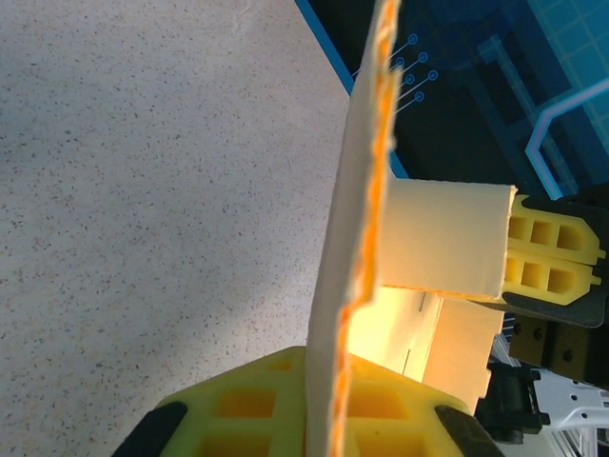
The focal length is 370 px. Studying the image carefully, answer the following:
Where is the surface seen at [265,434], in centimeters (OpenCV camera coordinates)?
(-0.6, 3.2, 5.7)

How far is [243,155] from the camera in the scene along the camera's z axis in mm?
469

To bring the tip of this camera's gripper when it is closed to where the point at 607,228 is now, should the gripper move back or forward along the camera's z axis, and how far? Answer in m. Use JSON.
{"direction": "forward", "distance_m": 0.067}

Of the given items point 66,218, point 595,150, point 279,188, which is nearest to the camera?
point 66,218

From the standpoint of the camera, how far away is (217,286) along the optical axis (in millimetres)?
382

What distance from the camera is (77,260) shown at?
305 millimetres

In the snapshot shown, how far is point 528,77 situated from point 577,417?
0.49m

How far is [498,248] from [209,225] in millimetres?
329

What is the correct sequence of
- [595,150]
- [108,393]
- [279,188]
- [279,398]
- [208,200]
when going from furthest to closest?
[595,150]
[279,188]
[208,200]
[108,393]
[279,398]

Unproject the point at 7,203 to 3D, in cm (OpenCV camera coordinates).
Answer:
(-23.2, -1.9, 28.6)

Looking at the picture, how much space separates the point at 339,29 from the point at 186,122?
0.46 meters

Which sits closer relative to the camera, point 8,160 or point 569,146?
point 8,160

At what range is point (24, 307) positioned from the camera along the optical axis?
0.890ft

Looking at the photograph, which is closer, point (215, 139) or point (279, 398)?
point (279, 398)

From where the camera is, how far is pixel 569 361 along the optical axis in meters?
0.18

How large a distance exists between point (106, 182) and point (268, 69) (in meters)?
0.33

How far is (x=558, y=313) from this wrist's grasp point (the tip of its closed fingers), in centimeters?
12.4

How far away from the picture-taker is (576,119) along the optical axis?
0.57 m

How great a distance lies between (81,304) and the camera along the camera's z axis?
296mm

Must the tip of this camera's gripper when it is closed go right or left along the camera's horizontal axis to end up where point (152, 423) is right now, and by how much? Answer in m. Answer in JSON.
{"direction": "left", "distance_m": 0.025}

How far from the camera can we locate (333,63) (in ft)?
2.37

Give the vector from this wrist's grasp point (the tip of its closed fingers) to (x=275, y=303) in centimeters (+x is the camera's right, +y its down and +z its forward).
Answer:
(-3.4, 5.1, 32.9)

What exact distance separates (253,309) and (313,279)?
0.10 metres

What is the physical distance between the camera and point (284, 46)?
0.62m

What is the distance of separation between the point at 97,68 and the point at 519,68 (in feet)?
1.99

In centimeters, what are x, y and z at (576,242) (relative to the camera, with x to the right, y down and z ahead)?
(12.0, 0.6, 16.1)

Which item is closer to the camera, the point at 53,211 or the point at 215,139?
the point at 53,211
